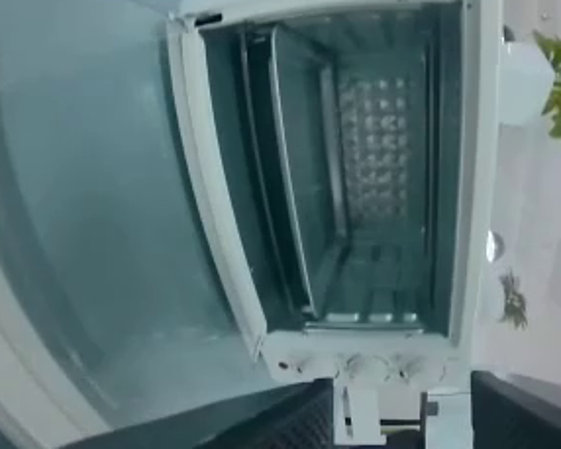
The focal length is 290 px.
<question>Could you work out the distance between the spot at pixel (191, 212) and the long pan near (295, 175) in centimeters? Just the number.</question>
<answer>10.1</answer>
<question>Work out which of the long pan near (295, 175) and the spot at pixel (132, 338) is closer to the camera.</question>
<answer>spot at pixel (132, 338)</answer>
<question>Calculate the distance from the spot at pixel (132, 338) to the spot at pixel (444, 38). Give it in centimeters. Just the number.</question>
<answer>33.6</answer>
